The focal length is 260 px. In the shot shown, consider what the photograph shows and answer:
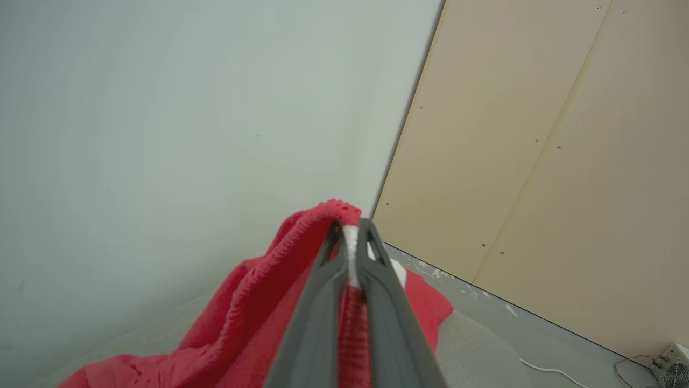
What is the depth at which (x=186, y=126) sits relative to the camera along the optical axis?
417mm

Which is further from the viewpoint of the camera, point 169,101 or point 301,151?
point 301,151

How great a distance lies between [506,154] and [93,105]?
3.537 ft

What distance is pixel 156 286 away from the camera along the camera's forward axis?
468mm

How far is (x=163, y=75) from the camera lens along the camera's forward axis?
14.42 inches

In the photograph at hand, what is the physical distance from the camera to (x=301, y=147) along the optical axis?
689mm

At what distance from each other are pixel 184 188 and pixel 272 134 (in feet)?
0.69

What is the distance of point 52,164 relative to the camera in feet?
0.96

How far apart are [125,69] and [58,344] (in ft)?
1.32

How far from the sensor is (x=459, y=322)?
49.9 centimetres

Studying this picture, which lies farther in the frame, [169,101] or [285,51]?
[285,51]

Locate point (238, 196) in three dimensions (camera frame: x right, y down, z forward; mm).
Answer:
(-222, 26, 563)

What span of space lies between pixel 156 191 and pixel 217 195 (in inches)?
4.52

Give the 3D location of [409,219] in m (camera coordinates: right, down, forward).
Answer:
(0.303, 0.157, 1.214)

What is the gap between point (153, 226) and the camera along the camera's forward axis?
42.6 centimetres

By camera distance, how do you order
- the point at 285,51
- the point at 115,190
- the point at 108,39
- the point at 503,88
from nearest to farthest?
1. the point at 108,39
2. the point at 115,190
3. the point at 285,51
4. the point at 503,88

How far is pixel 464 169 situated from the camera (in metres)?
1.01
